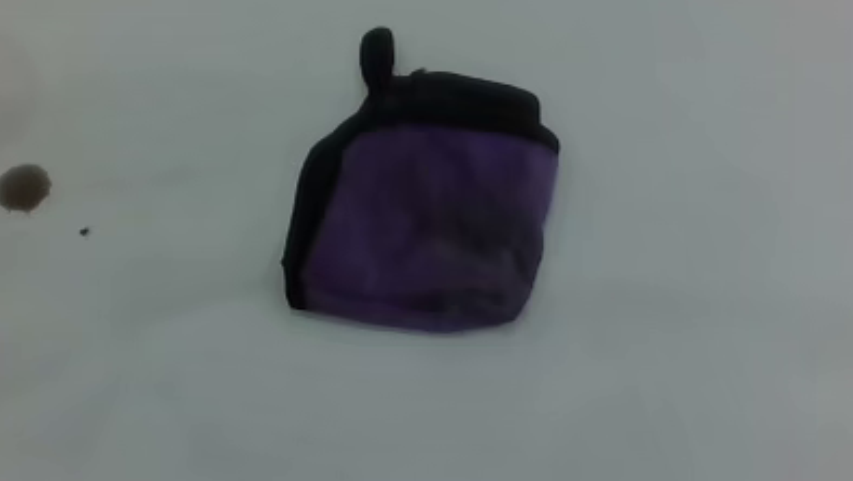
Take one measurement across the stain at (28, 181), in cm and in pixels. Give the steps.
Actual size: about 2.6 cm
Endpoints: (3, 206), (43, 167)
Apparent size = sqrt((43 - 3)^2 + (206 - 167)^2) = 56 px
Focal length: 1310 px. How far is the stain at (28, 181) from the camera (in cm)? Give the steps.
Distance = focal length * actual size / apparent size = 1310 * 2.6 / 56 = 60.8 cm
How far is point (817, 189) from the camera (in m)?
0.56
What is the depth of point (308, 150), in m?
0.59
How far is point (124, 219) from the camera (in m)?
0.58
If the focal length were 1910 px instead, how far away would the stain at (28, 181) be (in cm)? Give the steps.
Distance = focal length * actual size / apparent size = 1910 * 2.6 / 56 = 88.7 cm
